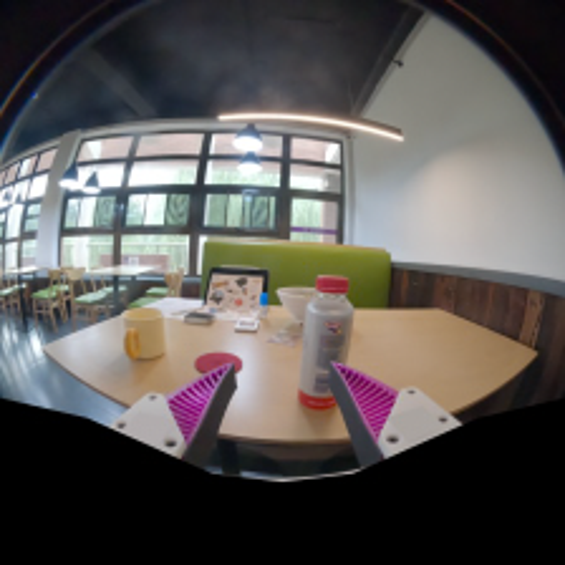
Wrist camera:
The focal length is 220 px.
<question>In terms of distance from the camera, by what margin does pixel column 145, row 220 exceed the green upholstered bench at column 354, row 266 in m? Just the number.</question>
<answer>1.24</answer>
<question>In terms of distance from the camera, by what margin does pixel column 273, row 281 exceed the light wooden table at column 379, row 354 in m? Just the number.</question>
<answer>1.00</answer>
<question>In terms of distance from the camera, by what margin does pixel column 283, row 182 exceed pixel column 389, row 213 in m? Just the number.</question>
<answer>1.27</answer>
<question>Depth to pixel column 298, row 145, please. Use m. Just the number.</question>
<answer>2.89</answer>
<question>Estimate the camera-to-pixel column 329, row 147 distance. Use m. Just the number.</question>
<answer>2.96</answer>
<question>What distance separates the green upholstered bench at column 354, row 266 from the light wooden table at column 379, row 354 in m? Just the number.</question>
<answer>1.06</answer>
